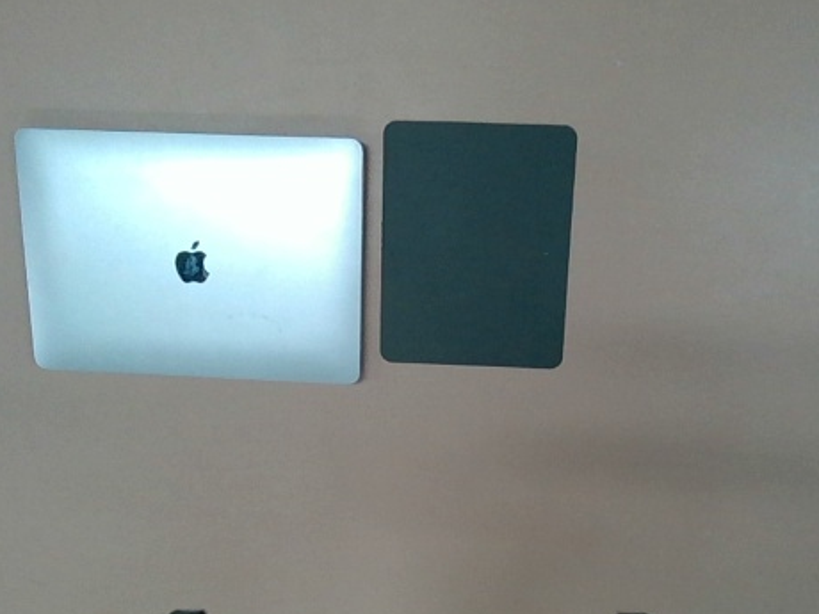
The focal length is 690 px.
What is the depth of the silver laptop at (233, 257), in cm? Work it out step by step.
True size ~ 30.3 cm
Edges: (25, 250), (361, 262)
Size in pixels = sqrt((361 - 25)**2 + (262 - 250)**2) = 336 px
Distance = focal length * true size / size in pixels = 690 * 30.3 / 336 = 62.2 cm
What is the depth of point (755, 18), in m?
0.557
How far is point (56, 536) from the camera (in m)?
0.676
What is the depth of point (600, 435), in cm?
63.7
